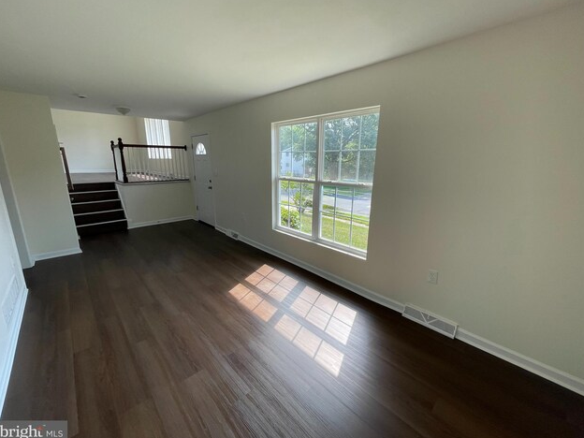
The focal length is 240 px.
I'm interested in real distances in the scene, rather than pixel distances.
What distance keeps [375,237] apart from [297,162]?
1419mm

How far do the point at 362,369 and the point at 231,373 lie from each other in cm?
91

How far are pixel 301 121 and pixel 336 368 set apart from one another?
260cm

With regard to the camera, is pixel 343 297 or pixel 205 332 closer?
pixel 205 332

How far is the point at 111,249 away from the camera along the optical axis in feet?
12.8

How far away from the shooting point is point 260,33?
1.60 meters

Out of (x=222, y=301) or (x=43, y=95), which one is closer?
(x=222, y=301)

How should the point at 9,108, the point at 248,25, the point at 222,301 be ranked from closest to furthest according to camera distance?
the point at 248,25 → the point at 222,301 → the point at 9,108

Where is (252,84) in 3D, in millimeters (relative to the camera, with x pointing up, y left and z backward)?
(1536, 453, -2737)

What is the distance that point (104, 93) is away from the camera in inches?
120

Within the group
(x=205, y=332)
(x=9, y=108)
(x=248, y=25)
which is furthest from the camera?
(x=9, y=108)

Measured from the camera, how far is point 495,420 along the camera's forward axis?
52.4 inches

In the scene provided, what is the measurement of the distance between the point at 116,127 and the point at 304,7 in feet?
30.9

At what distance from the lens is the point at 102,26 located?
1524 millimetres

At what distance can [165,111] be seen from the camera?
4.35 meters

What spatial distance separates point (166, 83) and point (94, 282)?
247 centimetres

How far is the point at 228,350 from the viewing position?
184cm

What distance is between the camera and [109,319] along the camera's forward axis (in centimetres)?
218

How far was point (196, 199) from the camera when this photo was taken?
5.66 metres

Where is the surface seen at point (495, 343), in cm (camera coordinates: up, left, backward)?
(-95, -154, -179)

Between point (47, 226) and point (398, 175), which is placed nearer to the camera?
point (398, 175)

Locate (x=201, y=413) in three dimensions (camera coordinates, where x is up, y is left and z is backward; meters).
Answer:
(-1.12, 0.52, -1.37)

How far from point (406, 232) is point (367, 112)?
121 centimetres
